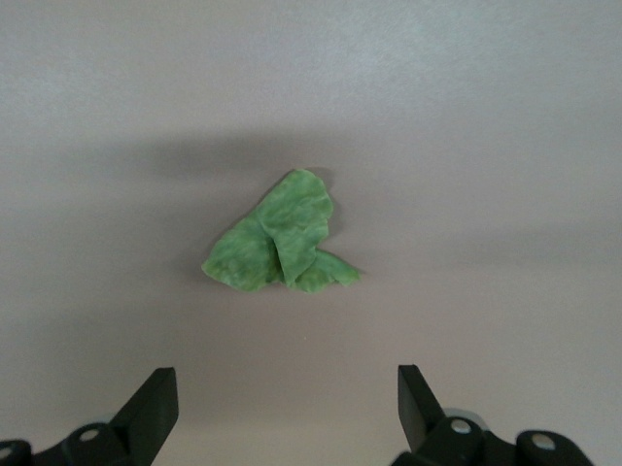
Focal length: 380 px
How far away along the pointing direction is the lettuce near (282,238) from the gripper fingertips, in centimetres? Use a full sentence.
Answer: In the pointing direction, the distance still to close between the jaws and the lettuce near (282,238) is 14.5 centimetres.
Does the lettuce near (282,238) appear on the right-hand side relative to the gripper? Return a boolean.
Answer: False
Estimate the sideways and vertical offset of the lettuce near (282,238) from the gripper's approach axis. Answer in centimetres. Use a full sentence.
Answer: Aligning the claw with the lettuce near (282,238) in the tool frame takes 1.3 centimetres left and 4.0 centimetres up.
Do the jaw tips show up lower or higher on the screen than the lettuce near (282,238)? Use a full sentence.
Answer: In the 2D image, the jaw tips appear lower than the lettuce near (282,238).
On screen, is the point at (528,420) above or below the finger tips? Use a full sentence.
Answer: In the image, the point at (528,420) is below the finger tips.
